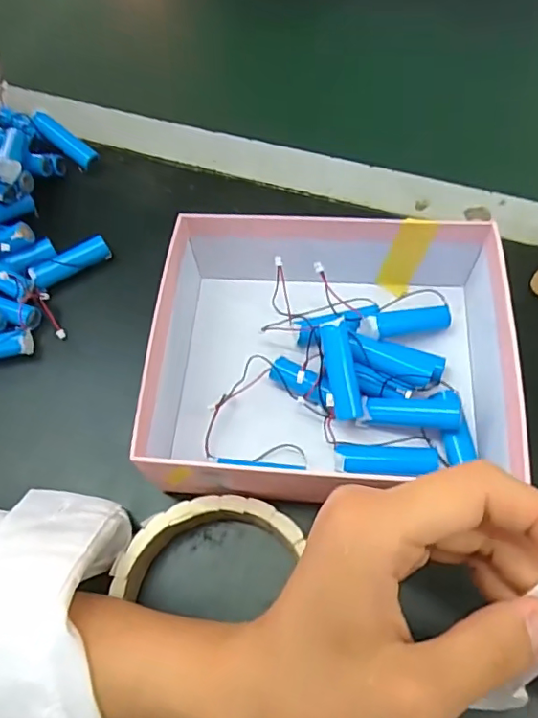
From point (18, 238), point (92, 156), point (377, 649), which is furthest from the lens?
point (92, 156)

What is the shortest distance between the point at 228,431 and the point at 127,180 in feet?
0.66

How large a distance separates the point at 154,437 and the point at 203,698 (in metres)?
0.14

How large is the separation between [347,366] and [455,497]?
4.94 inches

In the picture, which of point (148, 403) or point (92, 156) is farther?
point (92, 156)

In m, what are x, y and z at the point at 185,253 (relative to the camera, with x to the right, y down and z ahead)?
(-0.045, -0.057, 0.298)

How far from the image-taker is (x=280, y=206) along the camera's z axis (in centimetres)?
35.9

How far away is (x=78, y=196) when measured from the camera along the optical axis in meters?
0.38

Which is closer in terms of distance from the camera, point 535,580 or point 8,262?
point 535,580

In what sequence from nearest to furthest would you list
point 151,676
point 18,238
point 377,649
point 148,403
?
point 377,649, point 151,676, point 148,403, point 18,238

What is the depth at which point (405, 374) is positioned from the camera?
277 mm

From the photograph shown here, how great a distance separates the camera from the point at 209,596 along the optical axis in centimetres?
26.8

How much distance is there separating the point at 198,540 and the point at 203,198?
0.22 meters

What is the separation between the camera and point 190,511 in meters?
0.26

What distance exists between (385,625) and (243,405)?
158 millimetres

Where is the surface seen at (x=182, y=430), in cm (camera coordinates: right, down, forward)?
(-4.7, 3.9, 29.7)

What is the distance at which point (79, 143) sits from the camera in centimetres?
37.2

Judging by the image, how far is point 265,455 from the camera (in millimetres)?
283

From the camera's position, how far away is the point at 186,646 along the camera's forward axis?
0.18 meters

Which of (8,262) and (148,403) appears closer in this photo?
(148,403)

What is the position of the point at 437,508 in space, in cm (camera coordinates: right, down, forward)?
(4.6, 4.1, 15.1)

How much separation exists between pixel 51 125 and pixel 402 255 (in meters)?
0.25

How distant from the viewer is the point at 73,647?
0.19 m
